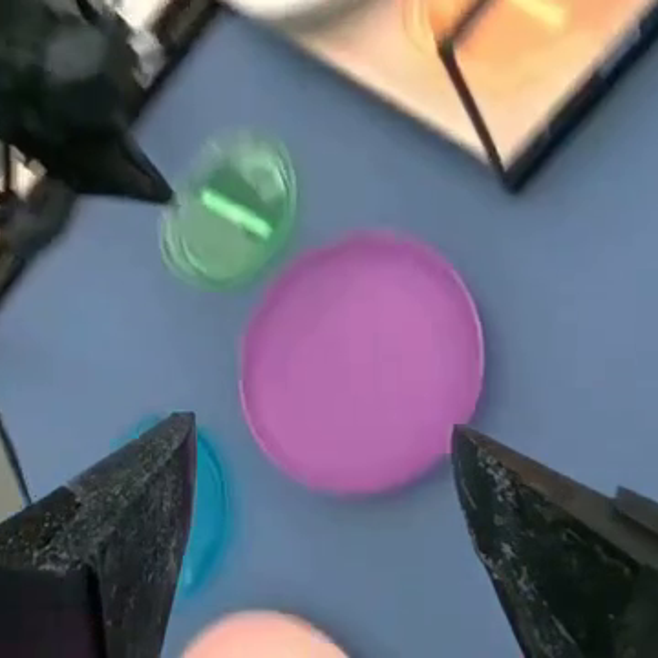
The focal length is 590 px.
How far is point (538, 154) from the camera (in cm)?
41.1
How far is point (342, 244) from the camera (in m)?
0.471
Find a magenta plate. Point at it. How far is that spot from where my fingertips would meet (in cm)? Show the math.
Where the fingertips would meet: at (315, 433), depth ≈ 10.9 cm
Magenta plate: at (362, 339), depth ≈ 45.7 cm
Ahead = object depth − fingertip depth = 45.7 − 10.9 = 34.8 cm
Right of the fingertips ≈ 7.0 cm
Down from the fingertips ≈ -1.4 cm
Total distance = √(ahead² + right² + down²) = √(34.8² + 7.0² + (-1.4)²) = 35.5 cm
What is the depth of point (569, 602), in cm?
7.1
